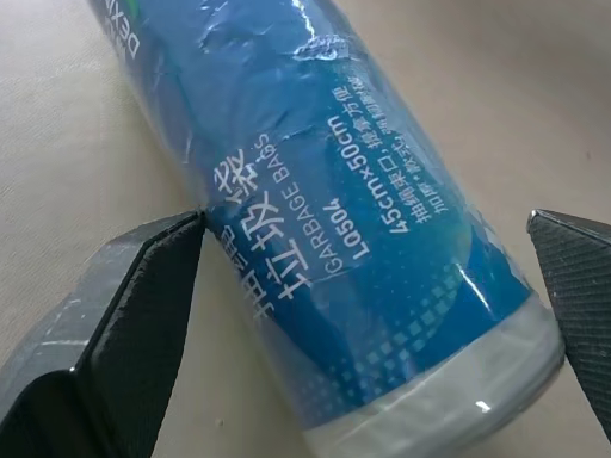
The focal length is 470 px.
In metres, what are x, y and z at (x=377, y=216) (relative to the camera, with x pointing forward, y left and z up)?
(0.078, -0.012, 0.002)

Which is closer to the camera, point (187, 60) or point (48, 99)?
point (187, 60)

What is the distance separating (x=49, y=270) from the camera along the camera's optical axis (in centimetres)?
11.4

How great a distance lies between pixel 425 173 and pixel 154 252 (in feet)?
0.159

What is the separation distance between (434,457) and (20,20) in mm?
162

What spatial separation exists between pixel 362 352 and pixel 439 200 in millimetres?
29

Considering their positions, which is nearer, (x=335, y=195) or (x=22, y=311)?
(x=335, y=195)

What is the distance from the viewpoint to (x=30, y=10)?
0.478 ft

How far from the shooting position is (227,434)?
9.0cm

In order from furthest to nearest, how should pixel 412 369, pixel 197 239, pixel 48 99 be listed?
pixel 48 99, pixel 197 239, pixel 412 369

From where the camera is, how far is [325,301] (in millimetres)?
77

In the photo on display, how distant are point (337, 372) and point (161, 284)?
0.106 feet

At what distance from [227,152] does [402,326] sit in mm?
44

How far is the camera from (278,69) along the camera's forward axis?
87 mm

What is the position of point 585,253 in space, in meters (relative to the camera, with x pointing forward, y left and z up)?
(0.078, -0.048, -0.004)

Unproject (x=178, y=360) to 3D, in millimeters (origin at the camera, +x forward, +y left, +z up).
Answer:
(89, 23, -24)

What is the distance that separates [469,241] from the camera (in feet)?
0.262

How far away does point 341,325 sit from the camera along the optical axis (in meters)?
0.076

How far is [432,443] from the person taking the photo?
2.81 inches

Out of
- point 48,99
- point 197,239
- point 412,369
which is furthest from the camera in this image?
point 48,99

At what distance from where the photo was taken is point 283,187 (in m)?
0.082

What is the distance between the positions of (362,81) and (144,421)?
70mm
